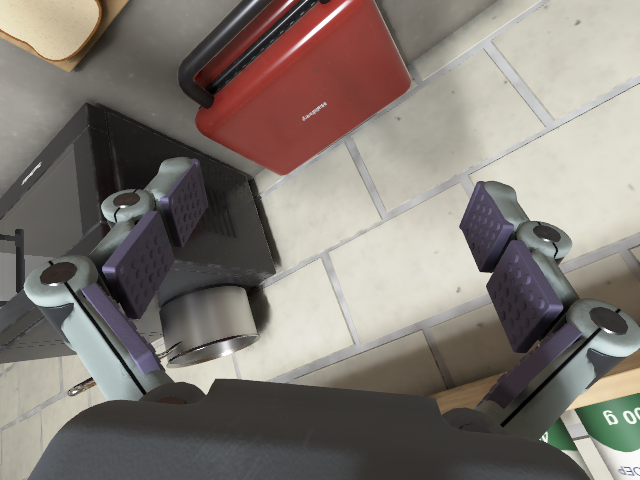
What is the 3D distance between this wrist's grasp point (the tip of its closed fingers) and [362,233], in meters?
0.56

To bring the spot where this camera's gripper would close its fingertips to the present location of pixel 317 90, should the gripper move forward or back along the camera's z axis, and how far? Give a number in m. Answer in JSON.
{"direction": "forward", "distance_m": 0.366}

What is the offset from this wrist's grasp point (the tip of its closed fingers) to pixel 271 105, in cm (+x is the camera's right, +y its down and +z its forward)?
(-7.7, -17.8, 36.1)

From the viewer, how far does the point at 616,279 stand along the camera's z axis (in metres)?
0.48

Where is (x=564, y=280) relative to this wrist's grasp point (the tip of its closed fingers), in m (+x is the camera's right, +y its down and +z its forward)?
(0.061, 0.030, -0.045)

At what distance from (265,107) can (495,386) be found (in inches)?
19.51

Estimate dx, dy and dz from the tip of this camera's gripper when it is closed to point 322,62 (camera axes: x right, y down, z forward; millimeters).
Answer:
(-3, -221, 324)

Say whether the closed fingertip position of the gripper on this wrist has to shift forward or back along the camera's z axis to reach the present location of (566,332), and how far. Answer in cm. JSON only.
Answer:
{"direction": "back", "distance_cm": 5.9}

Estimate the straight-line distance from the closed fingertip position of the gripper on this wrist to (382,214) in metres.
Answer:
0.55

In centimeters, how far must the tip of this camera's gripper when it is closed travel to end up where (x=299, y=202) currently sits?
64.2

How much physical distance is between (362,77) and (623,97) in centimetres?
39.1

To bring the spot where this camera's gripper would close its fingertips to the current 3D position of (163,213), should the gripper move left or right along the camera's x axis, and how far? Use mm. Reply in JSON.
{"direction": "left", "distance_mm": 59}

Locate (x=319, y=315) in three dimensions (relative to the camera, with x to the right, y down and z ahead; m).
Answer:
(-0.001, 0.156, 0.704)

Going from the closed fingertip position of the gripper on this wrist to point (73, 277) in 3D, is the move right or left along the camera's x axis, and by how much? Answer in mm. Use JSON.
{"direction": "left", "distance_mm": 66}

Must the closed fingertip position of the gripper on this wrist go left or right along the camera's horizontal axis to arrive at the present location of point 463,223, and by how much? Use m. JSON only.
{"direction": "right", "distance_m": 0.053}

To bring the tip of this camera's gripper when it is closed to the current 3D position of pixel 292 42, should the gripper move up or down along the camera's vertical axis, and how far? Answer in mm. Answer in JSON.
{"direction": "up", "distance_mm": 231}

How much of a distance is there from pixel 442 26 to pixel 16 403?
1811 millimetres

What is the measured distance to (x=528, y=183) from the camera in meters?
0.55

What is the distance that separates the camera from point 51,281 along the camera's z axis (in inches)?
3.20

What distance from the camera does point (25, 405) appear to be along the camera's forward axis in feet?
4.06
